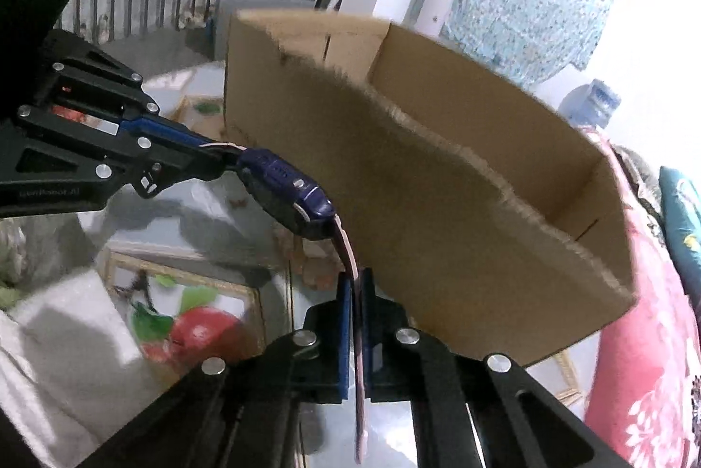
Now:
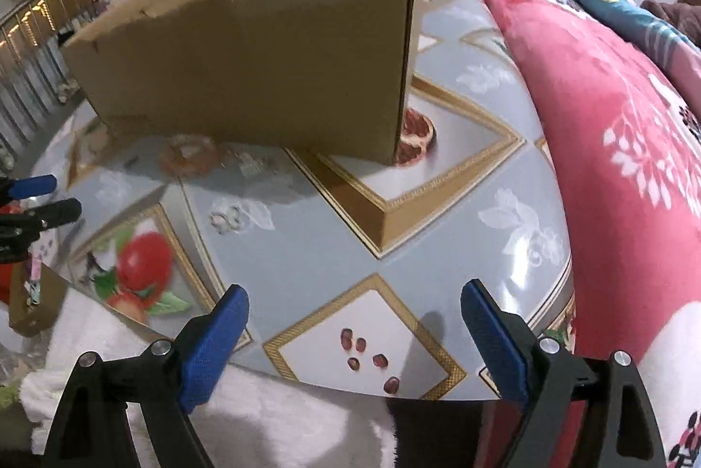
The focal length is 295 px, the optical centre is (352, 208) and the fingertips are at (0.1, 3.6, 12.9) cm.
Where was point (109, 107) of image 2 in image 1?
[245, 121]
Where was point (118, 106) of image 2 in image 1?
[255, 130]
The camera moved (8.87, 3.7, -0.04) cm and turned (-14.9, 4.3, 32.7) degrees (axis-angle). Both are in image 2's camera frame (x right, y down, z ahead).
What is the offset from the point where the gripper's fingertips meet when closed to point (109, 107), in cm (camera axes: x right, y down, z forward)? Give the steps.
In image 1: (245, 121)
Lens distortion: too large to triangulate
Estimated depth: about 19.1 cm
Right of the camera: about -22.5 cm
Down from the camera: about -9.4 cm
From the fingertips = (right, down, depth) - fingertips = (-22.5, -9.4, 19.1) - (0.1, 3.6, 12.9) = (-22.6, -13.0, 6.2) cm
Would the fingertips close on that exact spot? no
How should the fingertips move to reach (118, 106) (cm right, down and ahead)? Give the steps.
In image 1: (255, 130)
Lens distortion: too large to triangulate
Estimated depth: about 18.7 cm
Right of the camera: about -20.7 cm
Down from the camera: about -9.0 cm
From the fingertips = (right, down, depth) - fingertips = (-20.7, -9.0, 18.7) - (0.1, 3.6, 12.9) = (-20.8, -12.6, 5.8) cm
Would the fingertips close on that exact spot? no
